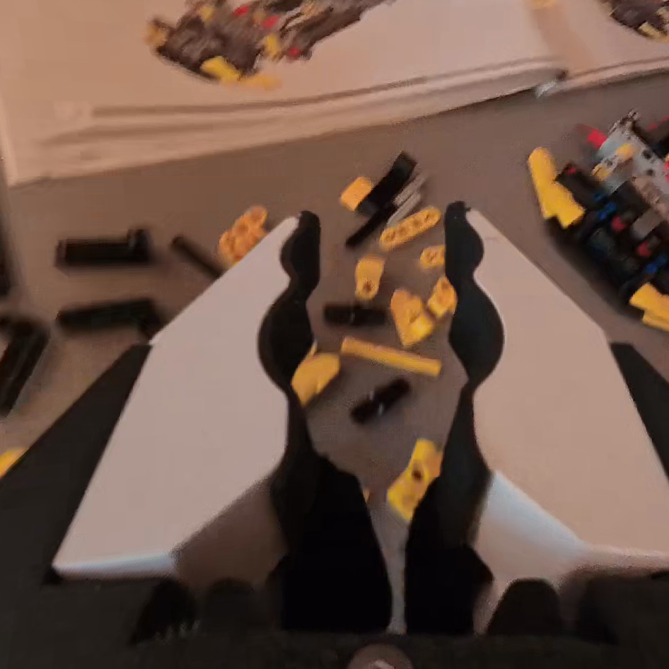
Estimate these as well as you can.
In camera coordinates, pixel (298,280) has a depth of 11.2 centimeters.
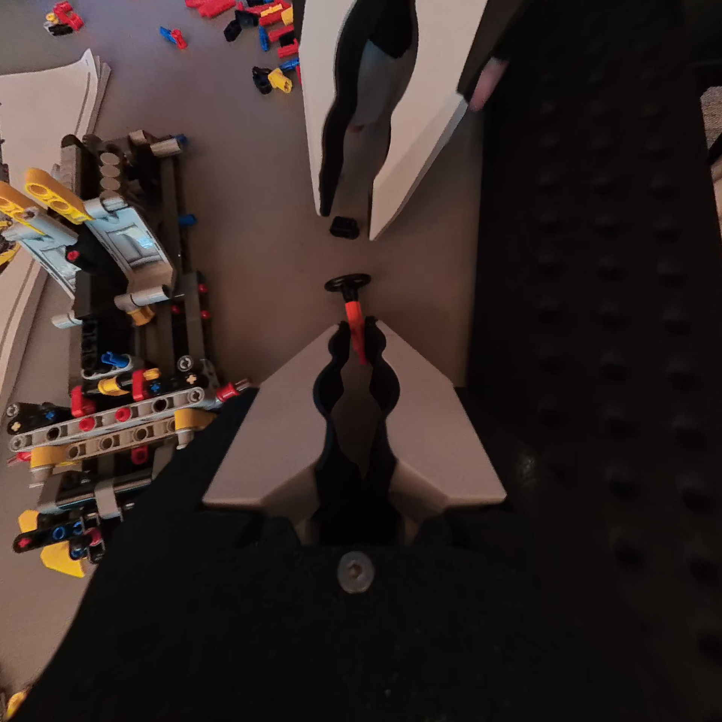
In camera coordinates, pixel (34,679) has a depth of 13.2 centimeters.
